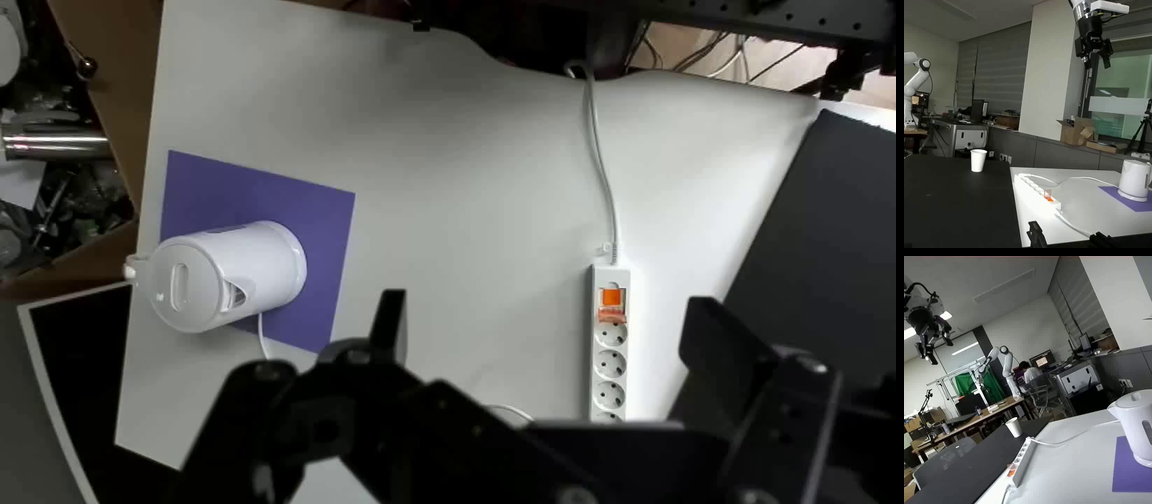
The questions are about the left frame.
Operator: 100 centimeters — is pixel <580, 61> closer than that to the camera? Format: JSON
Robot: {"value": true}
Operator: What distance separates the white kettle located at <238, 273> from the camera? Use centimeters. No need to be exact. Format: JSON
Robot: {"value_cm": 64}
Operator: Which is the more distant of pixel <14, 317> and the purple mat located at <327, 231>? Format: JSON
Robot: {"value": "pixel <14, 317>"}
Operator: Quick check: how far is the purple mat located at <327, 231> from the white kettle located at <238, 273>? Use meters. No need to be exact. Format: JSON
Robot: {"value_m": 0.16}
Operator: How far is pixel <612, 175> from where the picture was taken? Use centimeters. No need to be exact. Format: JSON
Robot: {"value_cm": 67}
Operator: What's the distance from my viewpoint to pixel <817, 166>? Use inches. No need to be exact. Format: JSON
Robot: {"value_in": 24}
